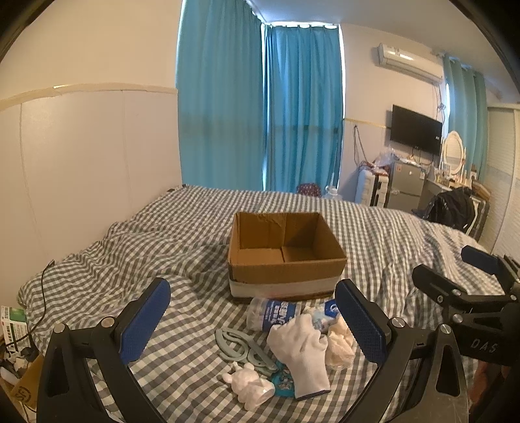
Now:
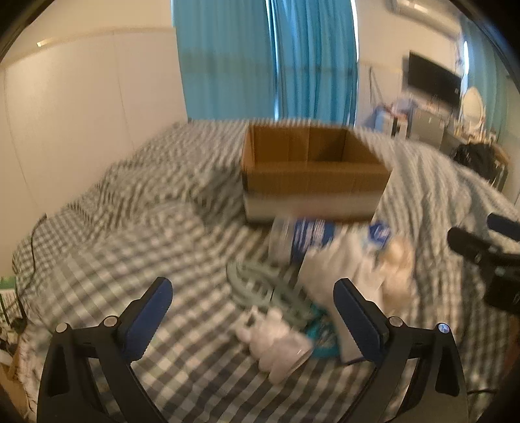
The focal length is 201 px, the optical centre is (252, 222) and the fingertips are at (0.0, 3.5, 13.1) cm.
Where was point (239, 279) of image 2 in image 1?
[224, 340]
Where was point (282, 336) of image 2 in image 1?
[253, 380]
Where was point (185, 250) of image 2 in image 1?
[184, 318]
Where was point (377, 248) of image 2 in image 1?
[330, 320]
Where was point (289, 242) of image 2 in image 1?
[261, 317]
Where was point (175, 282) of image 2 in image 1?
[180, 342]
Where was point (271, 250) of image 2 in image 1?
[248, 322]
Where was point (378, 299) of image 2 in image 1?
[325, 357]
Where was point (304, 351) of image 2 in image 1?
[267, 390]
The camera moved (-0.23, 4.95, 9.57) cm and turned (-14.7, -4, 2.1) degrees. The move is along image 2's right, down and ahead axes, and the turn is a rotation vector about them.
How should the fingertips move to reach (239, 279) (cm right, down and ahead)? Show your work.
Match in image 1: (224, 340)
Lens distortion: too large to triangulate
Depth ≈ 24.4 cm
Right of the camera ≈ -1.7 cm
Down from the camera ≈ 7.1 cm
Offset = (right, down, depth) - fingertips = (-1.7, 7.1, 24.4) - (0.0, 3.5, 13.1) = (-1.7, 3.6, 11.3) cm
Between the fingers? no
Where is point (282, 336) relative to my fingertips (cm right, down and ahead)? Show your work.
Match in image 1: (253, 380)
Lens distortion: too large to triangulate
Depth ≈ 15.7 cm
Right of the camera ≈ 2.6 cm
Down from the camera ≈ 10.2 cm
Offset = (right, down, depth) - fingertips = (2.6, 10.2, 15.7) - (0.0, 3.5, 13.1) = (2.6, 6.7, 2.6) cm
Between the fingers? no
